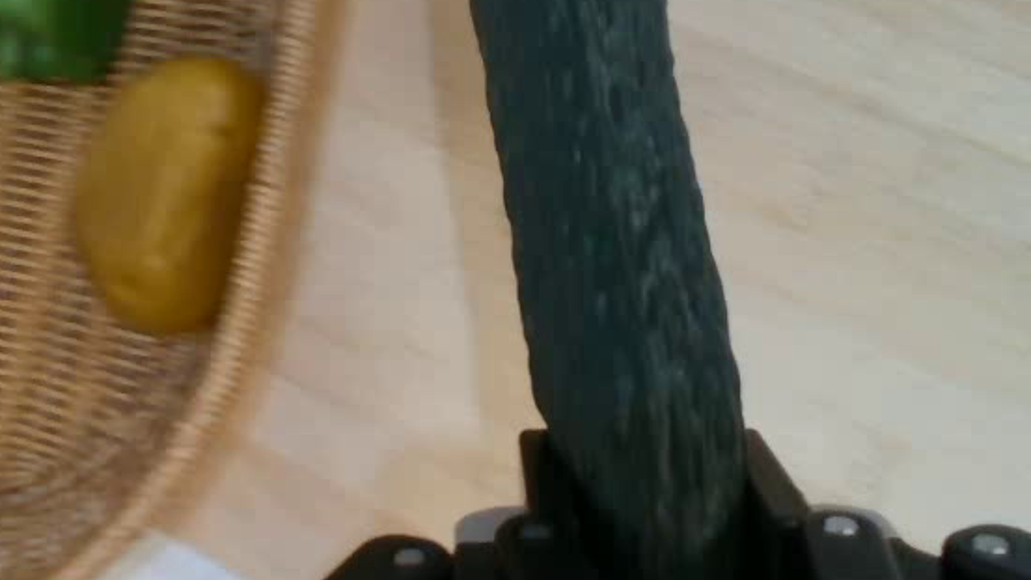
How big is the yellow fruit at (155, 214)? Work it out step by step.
True size ≈ 8.7 cm
Endpoints: (132, 326), (188, 58)
Size in the image = √((188 - 132)² + (326 - 58)²) = 274 px
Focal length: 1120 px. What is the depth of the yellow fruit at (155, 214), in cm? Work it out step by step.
Depth = focal length · true size / size in the image = 1120 · 8.7 / 274 = 35.6 cm
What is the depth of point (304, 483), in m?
0.383
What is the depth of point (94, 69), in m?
0.398
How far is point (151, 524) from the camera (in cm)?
39.2
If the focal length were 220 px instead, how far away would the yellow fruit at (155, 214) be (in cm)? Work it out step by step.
Depth = focal length · true size / size in the image = 220 · 8.7 / 274 = 7.0 cm
